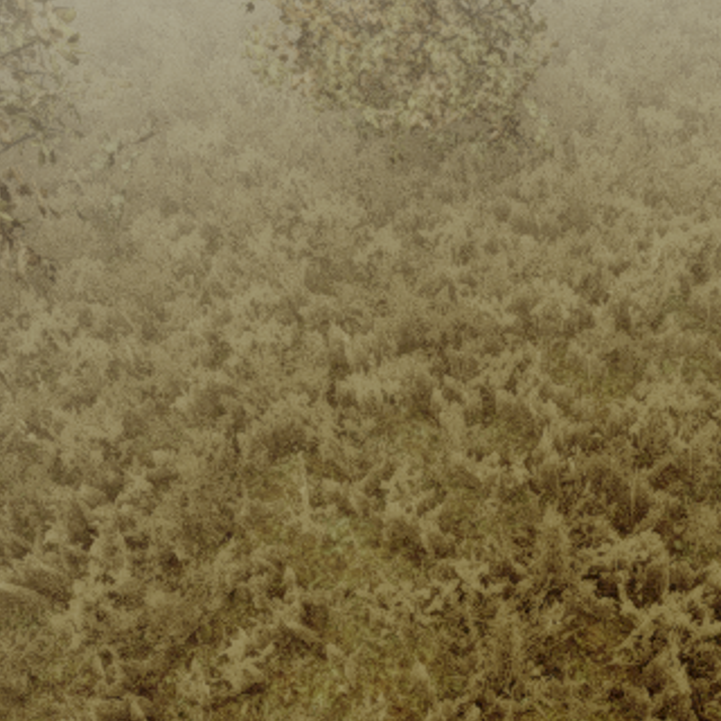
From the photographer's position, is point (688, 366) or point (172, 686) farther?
point (688, 366)

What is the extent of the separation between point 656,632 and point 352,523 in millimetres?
2286

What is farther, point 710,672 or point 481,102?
point 481,102

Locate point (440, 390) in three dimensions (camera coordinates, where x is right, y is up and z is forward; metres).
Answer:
(0.68, -0.25, 5.85)

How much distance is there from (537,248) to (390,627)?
12.9 feet

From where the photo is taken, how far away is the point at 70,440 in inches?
222

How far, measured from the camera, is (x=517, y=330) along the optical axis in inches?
254

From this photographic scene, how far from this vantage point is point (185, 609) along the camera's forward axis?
486 cm

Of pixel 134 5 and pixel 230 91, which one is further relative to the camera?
pixel 134 5

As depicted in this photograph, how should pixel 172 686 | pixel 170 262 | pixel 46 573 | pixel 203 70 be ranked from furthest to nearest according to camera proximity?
pixel 203 70 → pixel 170 262 → pixel 46 573 → pixel 172 686

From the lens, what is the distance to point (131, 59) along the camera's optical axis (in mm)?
11586

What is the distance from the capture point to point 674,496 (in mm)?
5117

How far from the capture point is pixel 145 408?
6.41 m

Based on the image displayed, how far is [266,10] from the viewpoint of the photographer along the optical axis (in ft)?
39.2

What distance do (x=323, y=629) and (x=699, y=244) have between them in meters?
4.69

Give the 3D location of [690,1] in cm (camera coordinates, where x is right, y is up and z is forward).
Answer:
(505, 549, 1034)

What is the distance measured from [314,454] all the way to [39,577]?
6.79ft

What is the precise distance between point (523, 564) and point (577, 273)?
2868 millimetres

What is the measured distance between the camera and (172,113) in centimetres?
986

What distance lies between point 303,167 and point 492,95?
7.81 ft

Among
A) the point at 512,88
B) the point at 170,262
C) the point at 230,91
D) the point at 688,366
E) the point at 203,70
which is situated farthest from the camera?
the point at 203,70

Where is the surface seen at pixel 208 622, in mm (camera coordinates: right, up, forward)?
(-991, -1794, 5159)

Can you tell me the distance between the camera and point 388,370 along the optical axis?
19.7 feet
